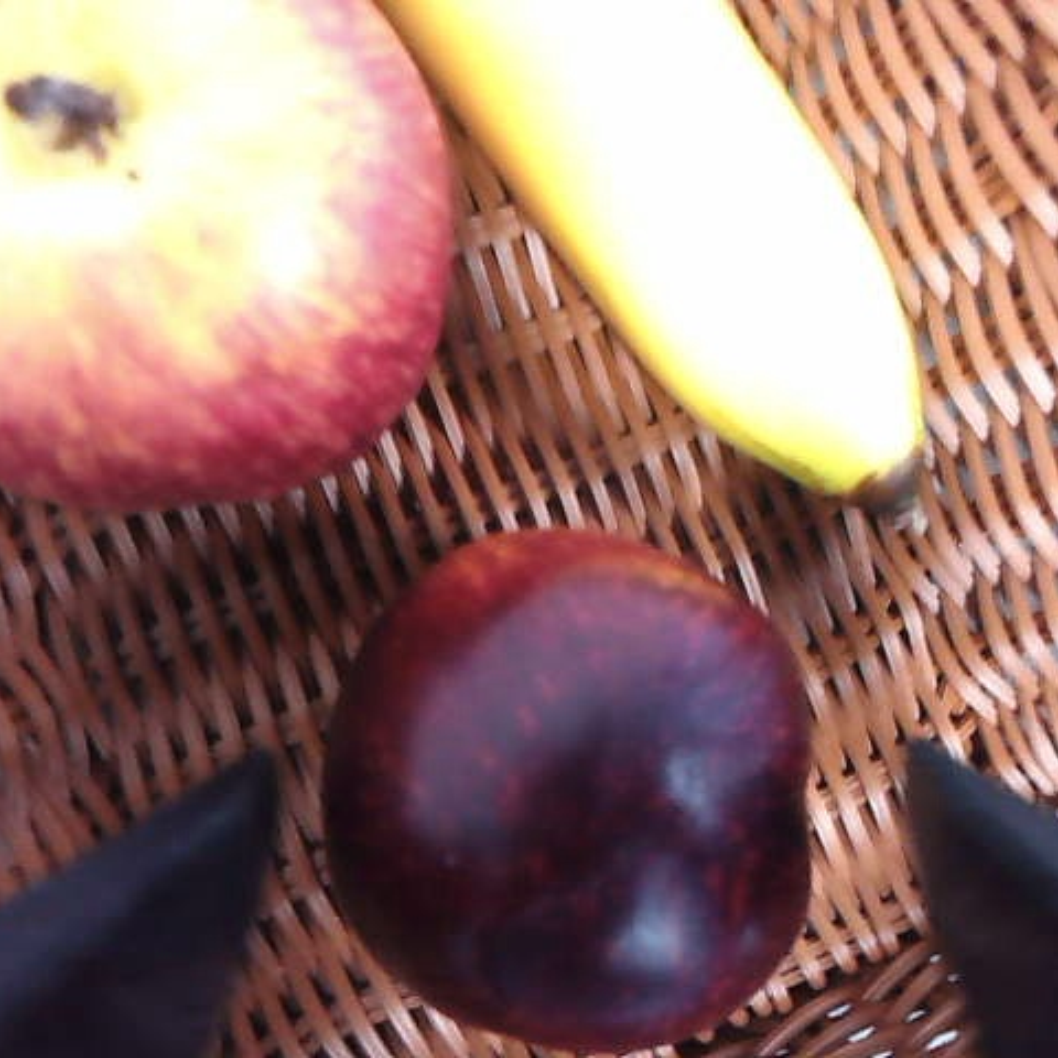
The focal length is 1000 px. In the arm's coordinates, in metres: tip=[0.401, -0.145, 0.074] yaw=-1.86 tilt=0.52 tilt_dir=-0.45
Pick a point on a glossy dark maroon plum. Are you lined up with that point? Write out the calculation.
Glossy dark maroon plum: pixel (565, 776)
Where the gripper would land: (602, 771)
Error right in the picture ~ -0.006 m
Error up in the picture ~ 0.001 m
Picture right, in the arm's axes = (cos(yaw), sin(yaw)) = (cos(-1.86), sin(-1.86)) = (-0.285, -0.958)
Picture up, in the arm's axes = (-sin(yaw), cos(yaw)) = (0.958, -0.285)
Move = error right * picture right + error up * picture up = -0.006 * (-0.285, -0.958) + 0.001 * (0.958, -0.285) = (0.003, 0.005) m
New position = tip + move = (0.401, -0.145) + (0.003, 0.005) = (0.404, -0.140) m
Distance to move = sqrt(0.003**2 + 0.005**2) = 0.006 m
Lined up (within 0.02 m)? 0.006 < 0.02, so yes
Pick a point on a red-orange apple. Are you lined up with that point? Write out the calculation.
Red-orange apple: pixel (164, 214)
Where the gripper would land: (602, 771)
Error right in the picture ~ -0.043 m
Error up in the picture ~ 0.055 m
Picture right, in the arm's axes = (cos(yaw), sin(yaw)) = (cos(-1.86), sin(-1.86)) = (-0.285, -0.958)
Picture up, in the arm's axes = (-sin(yaw), cos(yaw)) = (0.958, -0.285)
Move = error right * picture right + error up * picture up = -0.043 * (-0.285, -0.958) + 0.055 * (0.958, -0.285) = (0.065, 0.026) m
New position = tip + move = (0.401, -0.145) + (0.065, 0.026) = (0.466, -0.119) m
Distance to move = sqrt(0.065**2 + 0.026**2) = 0.070 m
Lined up (within 0.02 m)? 0.070 >= 0.02, so no
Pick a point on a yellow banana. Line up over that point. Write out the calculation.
Yellow banana: pixel (633, 120)
Where the gripper would land: (602, 771)
Error right in the picture ~ 0.004 m
Error up in the picture ~ 0.082 m
Picture right, in the arm's axes = (cos(yaw), sin(yaw)) = (cos(-1.86), sin(-1.86)) = (-0.285, -0.958)
Picture up, in the arm's axes = (-sin(yaw), cos(yaw)) = (0.958, -0.285)
Move = error right * picture right + error up * picture up = 0.004 * (-0.285, -0.958) + 0.082 * (0.958, -0.285) = (0.077, -0.027) m
New position = tip + move = (0.401, -0.145) + (0.077, -0.027) = (0.478, -0.172) m
Distance to move = sqrt(0.077**2 + (-0.027)**2) = 0.082 m
Lined up to begin with (within 0.02 m)? 0.082 >= 0.02, so no
